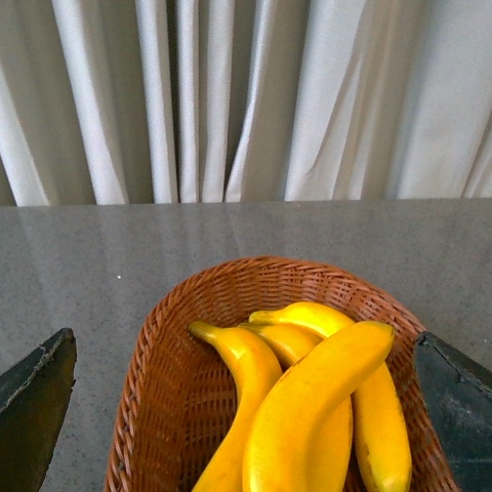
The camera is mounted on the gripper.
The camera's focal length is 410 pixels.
move needed by the fingertips to reach the wicker basket at (177, 402), gripper frame
Measure in centimeters. Roughly is fine. Tell me briefly.
Shift 4 cm to the left, 21 cm down and 15 cm forward.
left or right of the jaws: the banana at (253, 364)
Tell me briefly.
Hmm, right.
wrist view, how much up or down to line the jaws with the banana at (253, 364)? Measure in centimeters. Roughly is fine. Tell me briefly.
Jog 17 cm down.
I need the approach-axis distance from the fingertips to the banana at (253, 364). Measure in centimeters. Roughly is fine. Tell me briefly.
I'd say 16 cm.
